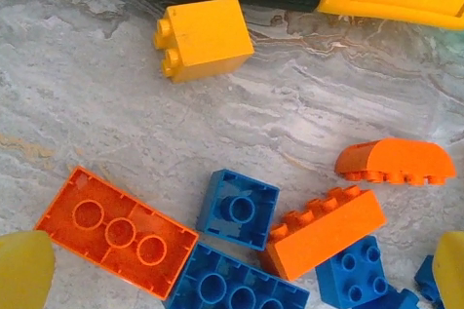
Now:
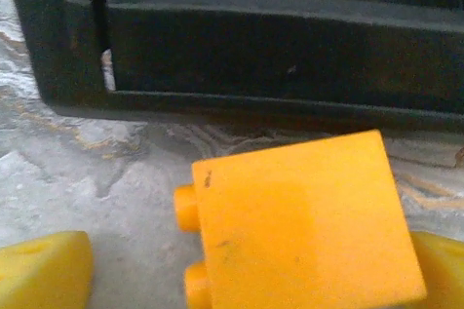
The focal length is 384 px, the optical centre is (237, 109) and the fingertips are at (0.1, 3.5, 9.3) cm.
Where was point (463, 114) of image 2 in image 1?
out of view
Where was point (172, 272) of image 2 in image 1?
[148, 70]
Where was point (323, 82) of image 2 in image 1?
out of view
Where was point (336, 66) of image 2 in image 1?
out of view
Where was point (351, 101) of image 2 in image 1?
out of view
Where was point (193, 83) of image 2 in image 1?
out of view
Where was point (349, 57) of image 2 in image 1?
out of view
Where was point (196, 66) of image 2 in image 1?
out of view
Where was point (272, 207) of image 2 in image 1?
[200, 22]
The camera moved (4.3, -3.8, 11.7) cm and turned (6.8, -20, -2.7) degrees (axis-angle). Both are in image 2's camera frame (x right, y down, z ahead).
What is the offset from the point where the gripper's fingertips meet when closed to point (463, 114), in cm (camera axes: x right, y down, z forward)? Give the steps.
Same point in image 1: out of view, so can't triangulate
Estimated depth ≈ 7.8 cm
Right of the camera = (x - centre x) × depth / focal length = (463 - 237) × 7.8 / 384 = 4.6 cm
Down from the camera = (y - centre y) × depth / focal length = (114 - 109) × 7.8 / 384 = 0.1 cm
Offset = (right, down, depth) - fingertips = (4.6, 0.1, 7.8) - (0.1, 3.5, 9.3) = (4.5, -3.4, -1.5) cm
Between the fingers? no
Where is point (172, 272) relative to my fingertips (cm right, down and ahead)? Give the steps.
Same point in image 1: (148, 70)
Lens distortion: small
Corrected for the turn = (148, 70) rotated by (-6.8, 20, 2.7) degrees = (285, 116)
Shift in y = 116 - 272 = -156 px
Pixels from centre = 116 - 109 = 7 px
Depth = (focal length × move down - pixels from centre × move ahead) / shift = (384 × (-3.8) - 7 × 11.7) / (-156) = (-1459.2 - 81.9) / (-156) = -1541.1 / (-156) = 9.9 cm
Right of the camera = (x - centre x) × depth / focal length = (172 - 237) × 9.9 / 384 = -1.7 cm
Down from the camera = (y - centre y) × depth / focal length = (272 - 109) × 9.9 / 384 = 4.2 cm
Offset = (right, down, depth) - fingertips = (-1.7, 4.2, 9.9) - (0.1, 3.5, 9.3) = (-1.8, 0.7, 0.6) cm
Between the fingers? yes
